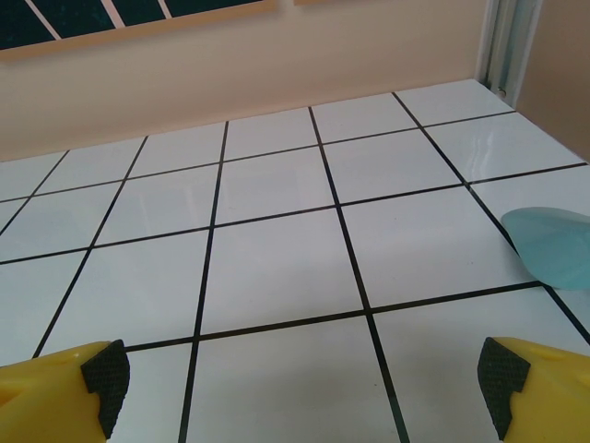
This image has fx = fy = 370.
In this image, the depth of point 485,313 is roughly 19.3 centimetres.
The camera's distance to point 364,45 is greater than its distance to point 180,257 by 16.4 centimetres.
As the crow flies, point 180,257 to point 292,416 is 14.3 centimetres.
